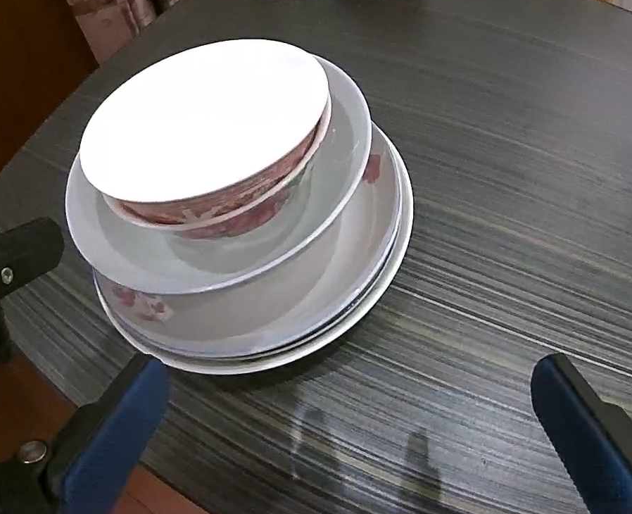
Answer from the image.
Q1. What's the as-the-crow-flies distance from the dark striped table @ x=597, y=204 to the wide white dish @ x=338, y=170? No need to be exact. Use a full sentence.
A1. Going straight from the dark striped table @ x=597, y=204 to the wide white dish @ x=338, y=170 covers 186 mm.

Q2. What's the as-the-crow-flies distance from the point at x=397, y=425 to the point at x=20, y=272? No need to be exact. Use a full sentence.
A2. Going straight from the point at x=397, y=425 to the point at x=20, y=272 covers 175 mm.

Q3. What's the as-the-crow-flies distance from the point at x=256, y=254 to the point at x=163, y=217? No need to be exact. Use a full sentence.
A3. Going straight from the point at x=256, y=254 to the point at x=163, y=217 covers 38 mm.

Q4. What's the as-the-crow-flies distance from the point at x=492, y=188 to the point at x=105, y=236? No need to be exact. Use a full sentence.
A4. Going straight from the point at x=492, y=188 to the point at x=105, y=236 covers 223 mm.

